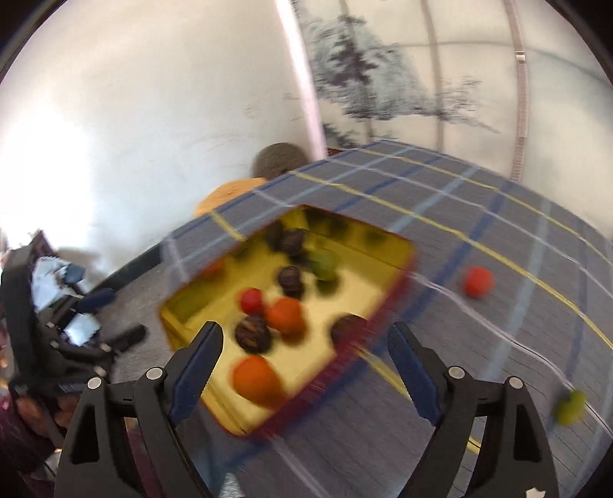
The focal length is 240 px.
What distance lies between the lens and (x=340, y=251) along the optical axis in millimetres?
302

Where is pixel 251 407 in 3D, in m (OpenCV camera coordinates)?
(-0.048, 0.131, 0.176)

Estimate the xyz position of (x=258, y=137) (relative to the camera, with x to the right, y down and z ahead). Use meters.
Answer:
(-0.334, -0.888, 1.517)

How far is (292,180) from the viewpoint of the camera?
51.9 cm

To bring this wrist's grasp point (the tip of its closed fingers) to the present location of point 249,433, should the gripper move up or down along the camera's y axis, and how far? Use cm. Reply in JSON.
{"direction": "down", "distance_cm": 7.6}

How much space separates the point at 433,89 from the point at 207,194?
1552mm

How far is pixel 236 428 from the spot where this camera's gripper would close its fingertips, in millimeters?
91

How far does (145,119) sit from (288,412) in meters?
1.650

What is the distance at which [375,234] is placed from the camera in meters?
0.255

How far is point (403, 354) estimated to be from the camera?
8.6cm

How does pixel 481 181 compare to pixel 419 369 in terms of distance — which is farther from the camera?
pixel 481 181

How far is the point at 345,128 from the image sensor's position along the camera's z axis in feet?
4.688

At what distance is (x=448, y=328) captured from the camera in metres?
0.191

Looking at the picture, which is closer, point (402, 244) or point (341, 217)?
point (402, 244)

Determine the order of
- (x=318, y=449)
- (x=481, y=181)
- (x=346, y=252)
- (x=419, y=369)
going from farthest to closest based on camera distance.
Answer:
1. (x=481, y=181)
2. (x=346, y=252)
3. (x=318, y=449)
4. (x=419, y=369)

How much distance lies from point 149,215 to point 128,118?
0.710m

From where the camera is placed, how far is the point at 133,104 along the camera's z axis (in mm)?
916

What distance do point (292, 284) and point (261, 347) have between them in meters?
0.076

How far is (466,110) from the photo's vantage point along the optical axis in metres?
0.658

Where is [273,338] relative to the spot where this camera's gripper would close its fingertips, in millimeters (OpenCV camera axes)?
(-33, 42, 100)

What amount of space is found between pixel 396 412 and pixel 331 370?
0.067 metres

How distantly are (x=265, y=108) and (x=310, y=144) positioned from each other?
0.497 metres

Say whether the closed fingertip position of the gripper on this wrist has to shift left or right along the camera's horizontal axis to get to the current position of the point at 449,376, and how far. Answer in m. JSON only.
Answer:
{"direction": "right", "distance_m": 0.050}

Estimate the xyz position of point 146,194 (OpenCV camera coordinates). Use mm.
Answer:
(-1068, -446, 1279)

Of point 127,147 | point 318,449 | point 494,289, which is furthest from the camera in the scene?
point 127,147

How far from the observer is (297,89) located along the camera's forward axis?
145.5cm

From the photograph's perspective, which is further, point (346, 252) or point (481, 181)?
point (481, 181)
